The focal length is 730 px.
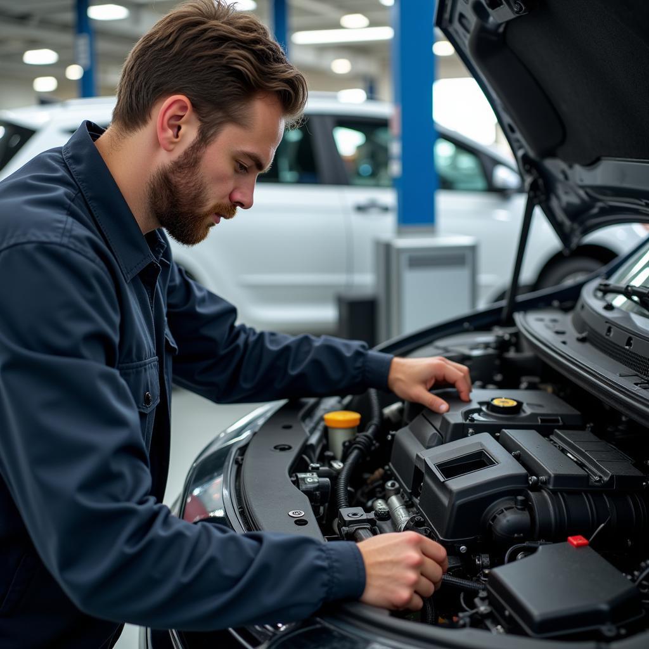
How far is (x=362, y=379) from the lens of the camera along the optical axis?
5.98 feet

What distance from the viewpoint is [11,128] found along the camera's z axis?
14.3 feet

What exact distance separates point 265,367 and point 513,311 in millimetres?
919

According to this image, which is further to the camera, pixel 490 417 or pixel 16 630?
pixel 490 417

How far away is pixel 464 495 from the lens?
1238mm

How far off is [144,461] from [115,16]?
11.8 m

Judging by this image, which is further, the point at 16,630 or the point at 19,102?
the point at 19,102

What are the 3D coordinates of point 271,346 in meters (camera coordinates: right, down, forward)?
(-0.13, 0.06, 1.84)

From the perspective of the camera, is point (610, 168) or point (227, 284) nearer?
point (610, 168)

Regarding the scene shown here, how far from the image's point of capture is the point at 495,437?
151 centimetres

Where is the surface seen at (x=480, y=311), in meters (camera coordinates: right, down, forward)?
(0.51, -0.04, 2.38)

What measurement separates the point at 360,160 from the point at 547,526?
414cm

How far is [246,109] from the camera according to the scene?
1289 mm

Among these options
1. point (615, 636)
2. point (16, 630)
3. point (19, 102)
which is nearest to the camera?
point (615, 636)

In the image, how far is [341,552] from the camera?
105cm

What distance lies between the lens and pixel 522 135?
2.02m

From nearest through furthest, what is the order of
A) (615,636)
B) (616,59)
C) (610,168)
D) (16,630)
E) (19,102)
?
1. (615,636)
2. (16,630)
3. (616,59)
4. (610,168)
5. (19,102)

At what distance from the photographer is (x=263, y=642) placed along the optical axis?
1029 millimetres

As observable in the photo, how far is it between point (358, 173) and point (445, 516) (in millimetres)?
3999

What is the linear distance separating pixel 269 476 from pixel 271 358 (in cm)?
44

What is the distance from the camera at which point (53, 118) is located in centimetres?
439

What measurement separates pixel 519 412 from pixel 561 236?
0.97 metres

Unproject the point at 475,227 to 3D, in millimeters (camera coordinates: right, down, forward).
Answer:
(1045, -668, 5020)
